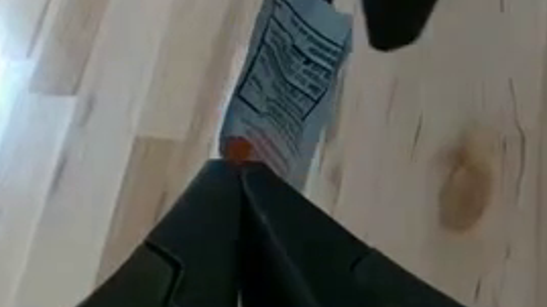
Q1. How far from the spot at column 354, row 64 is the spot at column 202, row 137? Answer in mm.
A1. Looks like 77 millimeters.

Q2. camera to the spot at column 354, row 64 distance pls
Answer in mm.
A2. Somewhere near 291 millimeters.

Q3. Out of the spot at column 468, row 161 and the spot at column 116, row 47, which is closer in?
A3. That would be the spot at column 468, row 161.

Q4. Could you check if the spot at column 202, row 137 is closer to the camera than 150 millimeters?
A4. no

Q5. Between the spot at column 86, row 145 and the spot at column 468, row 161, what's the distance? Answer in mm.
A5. My estimate is 182 millimeters.

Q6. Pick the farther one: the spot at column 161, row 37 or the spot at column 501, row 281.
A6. Looks like the spot at column 161, row 37.

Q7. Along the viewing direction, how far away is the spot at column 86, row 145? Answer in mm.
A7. The depth is 331 millimeters.

